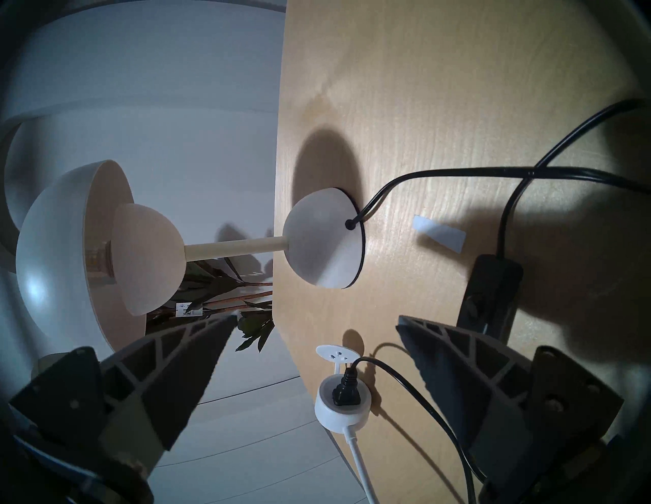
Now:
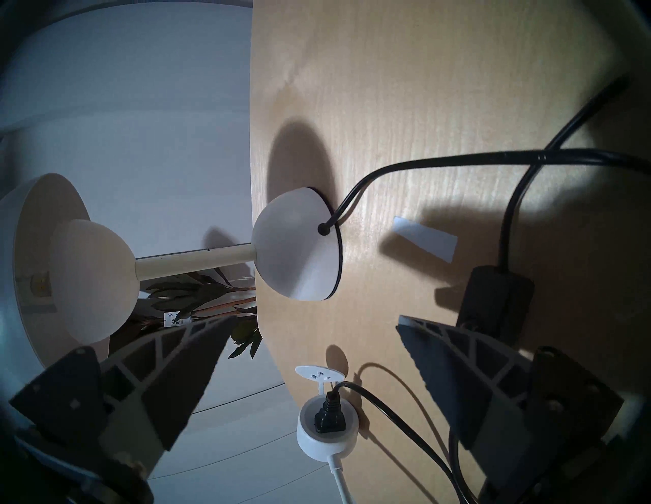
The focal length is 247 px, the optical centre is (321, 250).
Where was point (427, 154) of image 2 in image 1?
[444, 166]
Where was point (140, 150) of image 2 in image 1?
[160, 144]
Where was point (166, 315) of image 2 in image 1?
[178, 306]
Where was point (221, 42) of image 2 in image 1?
[243, 43]
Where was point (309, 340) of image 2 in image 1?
[327, 326]
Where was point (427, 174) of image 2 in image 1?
[443, 181]
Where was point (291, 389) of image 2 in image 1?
[305, 374]
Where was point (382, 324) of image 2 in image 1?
[398, 308]
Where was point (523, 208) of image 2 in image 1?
[517, 211]
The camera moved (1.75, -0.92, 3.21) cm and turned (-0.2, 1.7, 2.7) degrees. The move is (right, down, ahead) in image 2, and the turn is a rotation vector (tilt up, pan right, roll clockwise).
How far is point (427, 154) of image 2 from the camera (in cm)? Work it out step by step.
In image 1: (444, 166)
Lens distortion: small
Corrected for the turn = (444, 166) rotated by (0.2, -1.7, -2.7) degrees = (431, 161)
Disparity in y = 161 - 154 = 7 px, too small to triangulate
Depth by eye ≈ 12.8 cm
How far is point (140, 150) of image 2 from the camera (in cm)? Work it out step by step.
In image 1: (160, 144)
Lens distortion: too large to triangulate
Depth by eye ≈ 118.8 cm
